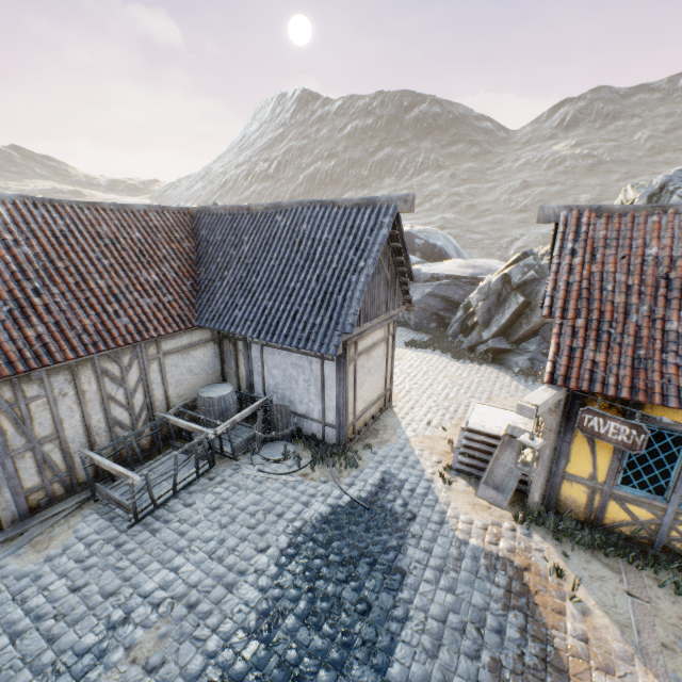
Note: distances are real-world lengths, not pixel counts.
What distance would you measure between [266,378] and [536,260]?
501 inches

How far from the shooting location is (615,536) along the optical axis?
617cm

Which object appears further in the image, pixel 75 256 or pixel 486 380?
pixel 486 380

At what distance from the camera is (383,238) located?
24.8 ft

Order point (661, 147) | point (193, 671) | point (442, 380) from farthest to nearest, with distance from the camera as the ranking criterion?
point (661, 147)
point (442, 380)
point (193, 671)

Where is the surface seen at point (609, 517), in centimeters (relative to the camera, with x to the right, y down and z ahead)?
(486, 320, 618)

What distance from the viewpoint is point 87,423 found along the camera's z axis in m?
7.16

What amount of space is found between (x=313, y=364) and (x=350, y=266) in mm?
2536

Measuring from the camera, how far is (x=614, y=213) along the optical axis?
21.5 ft

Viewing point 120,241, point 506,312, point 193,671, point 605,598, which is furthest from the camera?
point 506,312

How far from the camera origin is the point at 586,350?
226 inches

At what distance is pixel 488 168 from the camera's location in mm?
79188

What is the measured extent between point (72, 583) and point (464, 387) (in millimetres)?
11301

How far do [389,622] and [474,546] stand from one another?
83.3 inches

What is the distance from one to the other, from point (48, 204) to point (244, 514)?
339 inches

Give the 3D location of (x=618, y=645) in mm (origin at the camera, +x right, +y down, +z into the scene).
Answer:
(3787, 4151, 4652)

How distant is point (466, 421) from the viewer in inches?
334

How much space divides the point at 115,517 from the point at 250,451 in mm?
2986

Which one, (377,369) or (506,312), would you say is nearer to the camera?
(377,369)

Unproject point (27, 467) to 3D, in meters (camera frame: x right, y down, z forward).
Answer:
(-5.90, 2.37, 6.41)

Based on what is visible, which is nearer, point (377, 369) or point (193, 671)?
point (193, 671)

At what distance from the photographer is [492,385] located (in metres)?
12.5

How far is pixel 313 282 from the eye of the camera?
7.87 m
